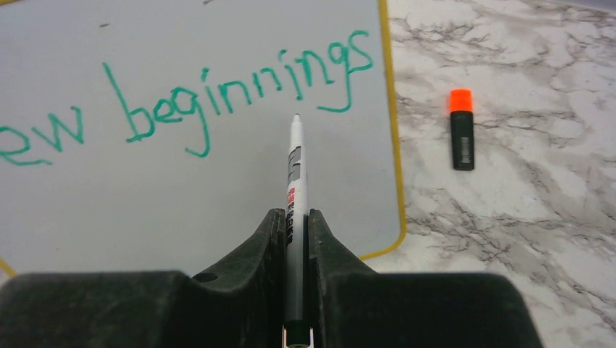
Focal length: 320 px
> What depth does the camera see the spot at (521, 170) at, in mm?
It's roughly 368 millimeters from the lens.
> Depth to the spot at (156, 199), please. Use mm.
That's 255 millimeters.
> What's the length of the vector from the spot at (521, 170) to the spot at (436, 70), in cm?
I get 16.7 centimeters.
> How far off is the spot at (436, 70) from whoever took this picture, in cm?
Approximately 42.4 centimeters.
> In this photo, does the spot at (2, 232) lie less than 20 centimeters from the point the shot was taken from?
No
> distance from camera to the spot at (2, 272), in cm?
It's roughly 28.0 centimeters from the lens.
